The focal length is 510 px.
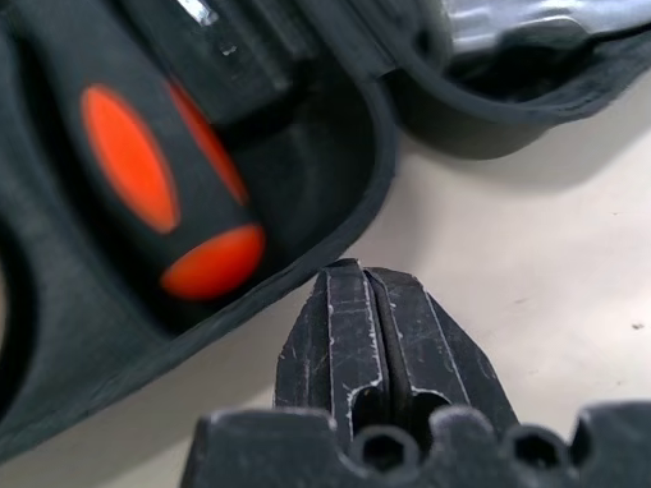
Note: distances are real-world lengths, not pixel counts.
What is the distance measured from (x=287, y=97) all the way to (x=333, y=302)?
6.3 cm

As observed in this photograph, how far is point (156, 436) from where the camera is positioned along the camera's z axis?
0.11 meters

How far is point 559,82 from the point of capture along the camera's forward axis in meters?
0.13

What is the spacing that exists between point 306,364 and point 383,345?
0.037 feet

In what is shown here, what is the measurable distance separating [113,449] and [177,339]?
0.115ft

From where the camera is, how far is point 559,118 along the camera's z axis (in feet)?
0.37

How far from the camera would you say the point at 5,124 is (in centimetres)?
10.6

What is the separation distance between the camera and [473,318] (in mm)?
125

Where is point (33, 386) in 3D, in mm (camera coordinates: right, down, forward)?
(-54, 26, 93)

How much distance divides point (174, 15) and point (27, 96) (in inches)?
1.54

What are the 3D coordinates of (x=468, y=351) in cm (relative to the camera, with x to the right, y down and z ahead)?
(2.1, 1.5, 7.2)

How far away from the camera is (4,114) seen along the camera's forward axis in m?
0.11

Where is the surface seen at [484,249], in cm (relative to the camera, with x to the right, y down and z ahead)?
(4.0, 0.1, 13.0)

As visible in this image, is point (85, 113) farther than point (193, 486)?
Yes

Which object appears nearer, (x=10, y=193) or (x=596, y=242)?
(x=10, y=193)

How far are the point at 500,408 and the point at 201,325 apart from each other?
2.23 inches

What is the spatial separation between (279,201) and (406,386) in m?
0.07

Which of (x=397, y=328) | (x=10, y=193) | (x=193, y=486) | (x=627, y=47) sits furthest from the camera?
(x=627, y=47)

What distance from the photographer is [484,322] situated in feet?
0.41

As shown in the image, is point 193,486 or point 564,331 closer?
point 193,486

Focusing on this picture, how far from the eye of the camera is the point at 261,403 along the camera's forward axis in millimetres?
116

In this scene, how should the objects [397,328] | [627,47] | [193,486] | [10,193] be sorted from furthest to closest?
1. [627,47]
2. [10,193]
3. [397,328]
4. [193,486]

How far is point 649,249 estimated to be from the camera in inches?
5.22
